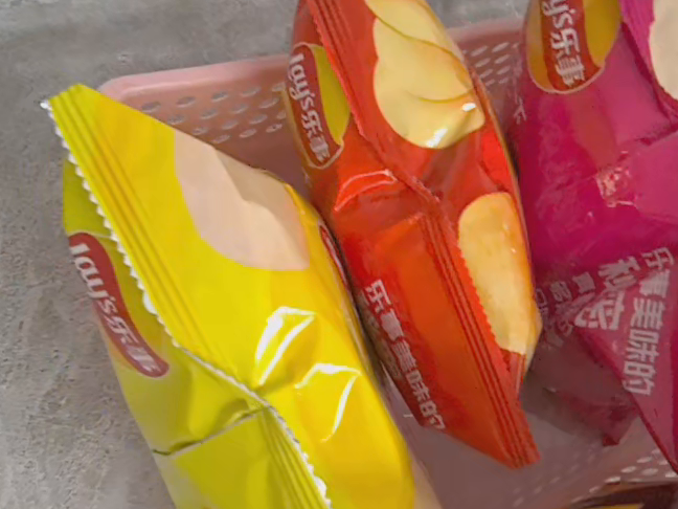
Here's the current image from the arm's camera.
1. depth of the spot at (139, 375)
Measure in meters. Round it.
~0.19 metres
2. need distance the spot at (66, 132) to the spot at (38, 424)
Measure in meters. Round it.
~0.19 metres
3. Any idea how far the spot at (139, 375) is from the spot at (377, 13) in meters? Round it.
~0.13 metres
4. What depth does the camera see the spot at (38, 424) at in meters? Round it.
~0.31 metres
